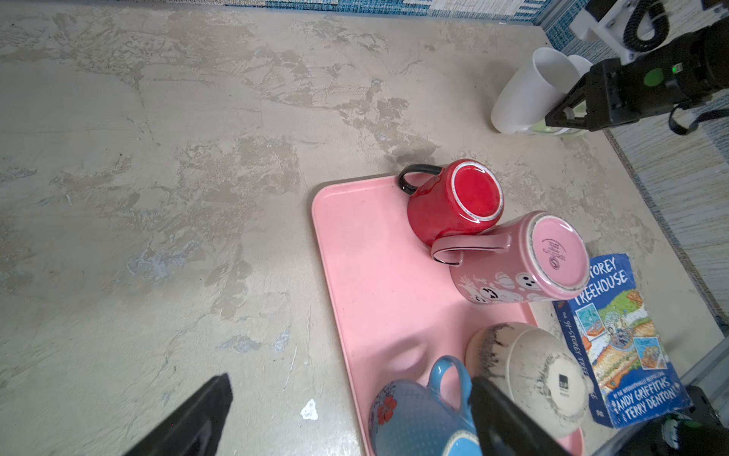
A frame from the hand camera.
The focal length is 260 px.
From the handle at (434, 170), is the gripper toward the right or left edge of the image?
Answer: Left.
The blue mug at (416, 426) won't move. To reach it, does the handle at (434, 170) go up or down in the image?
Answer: Down.
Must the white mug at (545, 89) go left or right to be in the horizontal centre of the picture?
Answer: Left.
